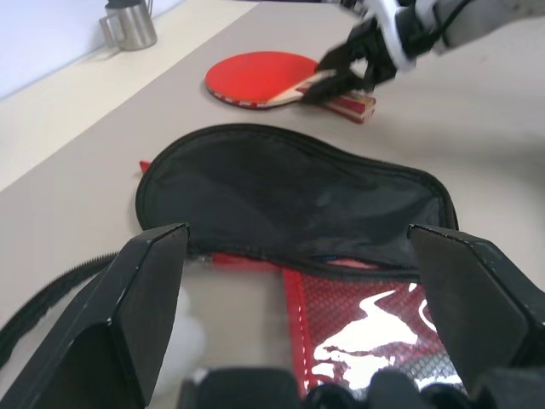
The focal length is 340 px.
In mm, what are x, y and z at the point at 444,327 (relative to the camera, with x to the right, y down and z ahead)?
(43, 31, 85)

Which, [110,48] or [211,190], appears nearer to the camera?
[211,190]

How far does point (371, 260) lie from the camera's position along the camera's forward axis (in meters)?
0.233

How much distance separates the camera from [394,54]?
1.037 feet

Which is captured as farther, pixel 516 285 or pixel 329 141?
pixel 329 141

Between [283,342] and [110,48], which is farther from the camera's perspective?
[110,48]

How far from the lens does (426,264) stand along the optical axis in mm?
96

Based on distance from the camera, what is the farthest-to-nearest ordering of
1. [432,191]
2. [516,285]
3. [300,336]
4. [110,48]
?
[110,48], [432,191], [300,336], [516,285]

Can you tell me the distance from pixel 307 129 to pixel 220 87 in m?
0.143

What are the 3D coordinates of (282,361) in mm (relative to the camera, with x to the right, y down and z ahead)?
(4, 95, 205)

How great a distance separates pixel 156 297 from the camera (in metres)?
0.075

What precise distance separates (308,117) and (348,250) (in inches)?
8.85

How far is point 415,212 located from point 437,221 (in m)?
0.018

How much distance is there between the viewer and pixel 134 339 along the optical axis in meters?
0.064

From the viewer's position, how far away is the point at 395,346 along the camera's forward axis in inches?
7.82

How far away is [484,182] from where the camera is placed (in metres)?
0.321

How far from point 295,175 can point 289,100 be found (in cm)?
14.5

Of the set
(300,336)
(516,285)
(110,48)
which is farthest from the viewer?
(110,48)

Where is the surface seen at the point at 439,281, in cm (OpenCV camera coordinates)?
(4.3, 2.0, 8.8)

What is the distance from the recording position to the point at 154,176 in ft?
1.045

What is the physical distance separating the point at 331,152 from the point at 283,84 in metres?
0.162

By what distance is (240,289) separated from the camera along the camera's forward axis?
241 millimetres

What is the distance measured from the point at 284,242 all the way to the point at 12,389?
214mm
